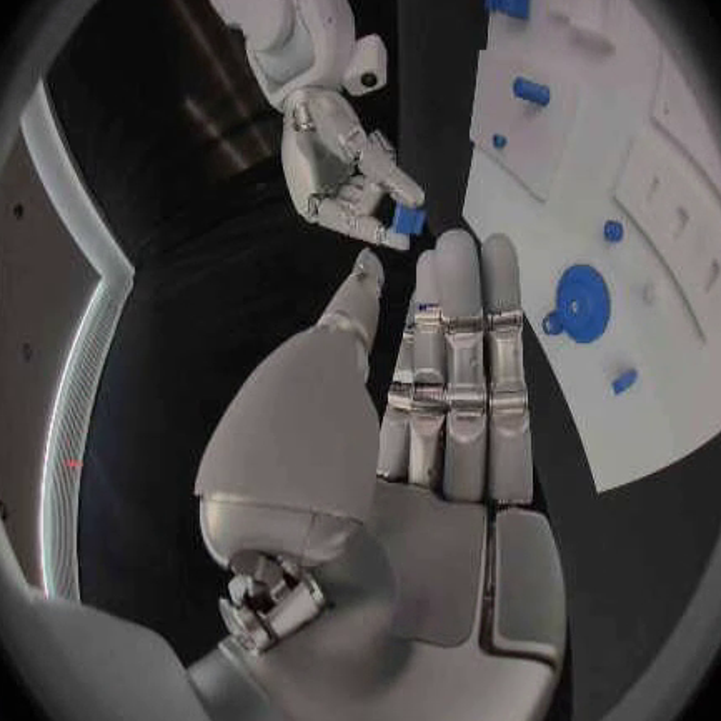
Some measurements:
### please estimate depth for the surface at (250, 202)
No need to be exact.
1085 mm

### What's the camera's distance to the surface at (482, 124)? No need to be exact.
196 mm

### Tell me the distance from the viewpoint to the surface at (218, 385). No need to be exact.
604 mm

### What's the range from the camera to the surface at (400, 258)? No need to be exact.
732 mm

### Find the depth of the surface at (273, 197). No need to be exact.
1086 mm

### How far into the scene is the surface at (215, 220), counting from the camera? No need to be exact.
1062 mm

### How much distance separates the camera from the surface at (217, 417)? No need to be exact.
565 mm

